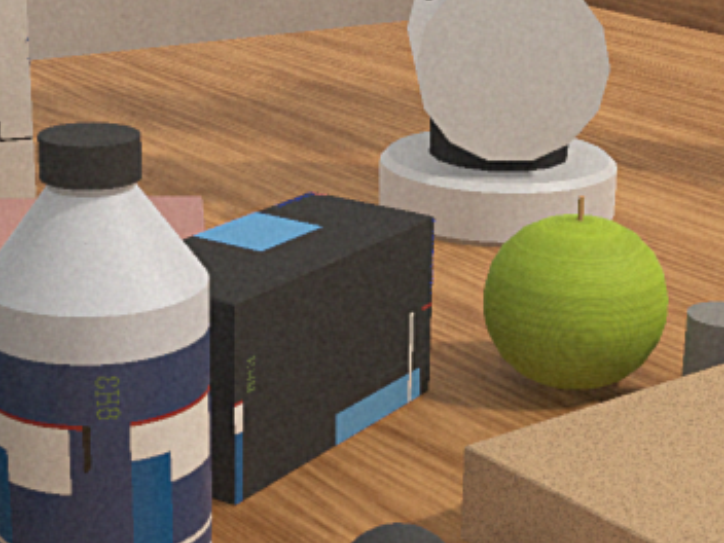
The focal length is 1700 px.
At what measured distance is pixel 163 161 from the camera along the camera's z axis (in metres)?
1.054

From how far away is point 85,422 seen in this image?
50.0 cm

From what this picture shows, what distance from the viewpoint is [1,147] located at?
36.15 inches

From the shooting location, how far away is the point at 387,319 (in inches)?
26.35

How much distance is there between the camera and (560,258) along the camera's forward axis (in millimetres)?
680

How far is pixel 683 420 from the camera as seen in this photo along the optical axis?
1.950 feet

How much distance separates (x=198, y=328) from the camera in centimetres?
51.5

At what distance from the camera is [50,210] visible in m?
0.503

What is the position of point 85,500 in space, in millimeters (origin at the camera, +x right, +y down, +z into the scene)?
(-82, 68, 508)

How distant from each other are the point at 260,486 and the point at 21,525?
4.63 inches

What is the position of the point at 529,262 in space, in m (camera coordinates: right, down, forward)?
(0.068, -0.004, 0.685)

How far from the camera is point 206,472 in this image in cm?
53.5

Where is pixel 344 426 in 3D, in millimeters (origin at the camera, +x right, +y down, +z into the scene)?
(-7, 60, 657)
